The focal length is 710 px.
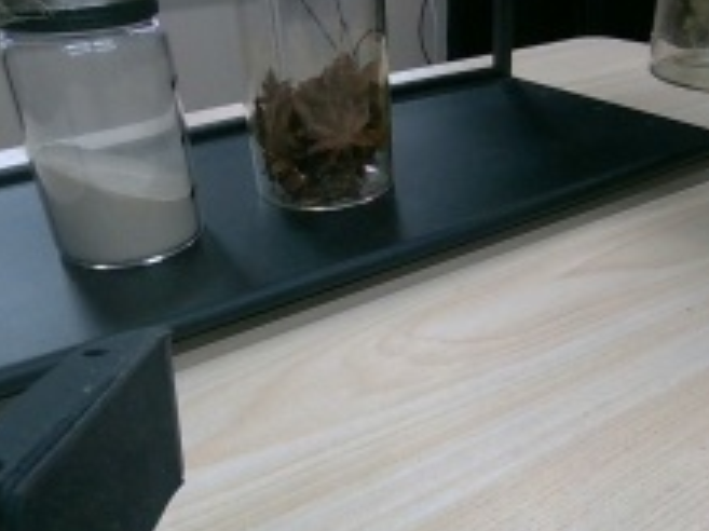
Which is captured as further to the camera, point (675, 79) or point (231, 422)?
point (675, 79)

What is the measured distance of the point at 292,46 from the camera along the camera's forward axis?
286 millimetres

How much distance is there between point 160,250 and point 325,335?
0.266 feet

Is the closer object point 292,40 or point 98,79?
point 98,79

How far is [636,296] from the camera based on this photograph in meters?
0.247

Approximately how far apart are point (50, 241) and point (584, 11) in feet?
4.410

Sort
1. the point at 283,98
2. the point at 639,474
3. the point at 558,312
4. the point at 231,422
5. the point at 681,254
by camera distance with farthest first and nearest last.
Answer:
the point at 283,98
the point at 681,254
the point at 558,312
the point at 231,422
the point at 639,474

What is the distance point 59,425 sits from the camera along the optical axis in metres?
0.074

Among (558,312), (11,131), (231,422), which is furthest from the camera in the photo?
(11,131)

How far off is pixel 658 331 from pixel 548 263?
5.7cm

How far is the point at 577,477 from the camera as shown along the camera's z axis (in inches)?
6.81

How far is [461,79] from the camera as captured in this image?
487mm

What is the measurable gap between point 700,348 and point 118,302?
20.0 cm

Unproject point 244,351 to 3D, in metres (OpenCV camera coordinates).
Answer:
(-0.036, 0.029, 0.237)

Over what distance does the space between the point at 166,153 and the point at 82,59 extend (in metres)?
0.043

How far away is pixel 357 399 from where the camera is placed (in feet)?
0.684

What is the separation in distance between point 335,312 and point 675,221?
0.158 meters

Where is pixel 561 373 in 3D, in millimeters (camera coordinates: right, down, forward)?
(64, 33, 211)

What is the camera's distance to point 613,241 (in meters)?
0.287

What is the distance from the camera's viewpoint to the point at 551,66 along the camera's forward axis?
0.566 m

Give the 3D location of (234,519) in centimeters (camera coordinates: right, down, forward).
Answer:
(-2.9, 6.2, 17.1)

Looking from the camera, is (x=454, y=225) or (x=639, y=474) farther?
(x=454, y=225)

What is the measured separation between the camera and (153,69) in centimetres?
26.0
